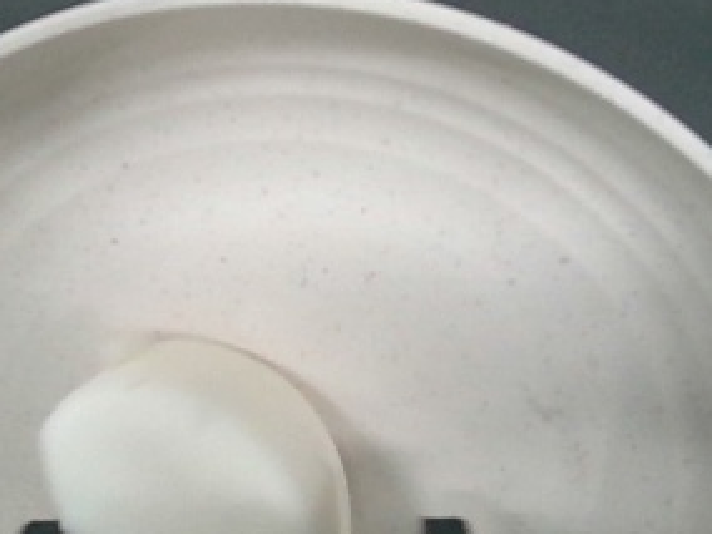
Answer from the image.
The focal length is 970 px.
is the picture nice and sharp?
no, it's fairly soft and a bit blurry.
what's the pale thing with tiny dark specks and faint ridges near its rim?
a plate or shallow bowl
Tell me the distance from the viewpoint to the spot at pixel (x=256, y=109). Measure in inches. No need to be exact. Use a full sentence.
The z-distance from the camera to the spot at pixel (x=256, y=109) is 6 inches.
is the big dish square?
no, its rim is curved
